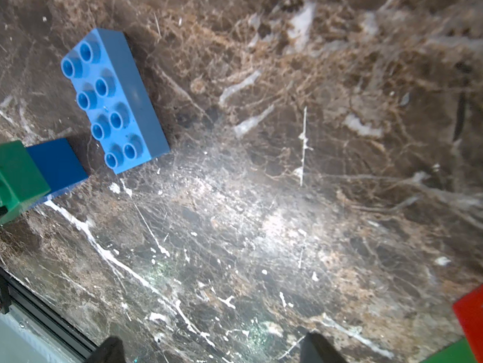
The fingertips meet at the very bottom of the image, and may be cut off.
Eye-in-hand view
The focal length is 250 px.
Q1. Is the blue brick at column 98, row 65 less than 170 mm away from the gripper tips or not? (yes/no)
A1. yes

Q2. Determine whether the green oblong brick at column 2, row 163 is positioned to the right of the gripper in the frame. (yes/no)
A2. no

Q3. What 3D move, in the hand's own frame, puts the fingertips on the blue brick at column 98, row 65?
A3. left by 6.2 cm; up by 8.9 cm; forward by 8.5 cm

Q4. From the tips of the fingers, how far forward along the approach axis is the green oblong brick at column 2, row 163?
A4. about 7.5 cm

